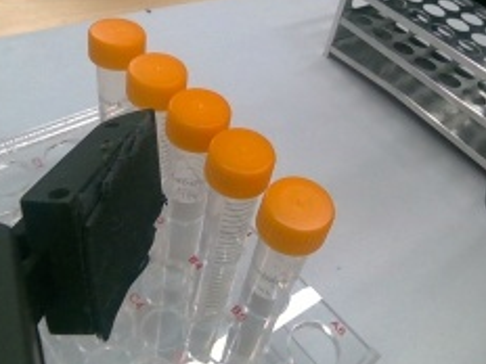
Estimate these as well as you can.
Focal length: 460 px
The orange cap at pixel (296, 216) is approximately 0.020 metres in width.
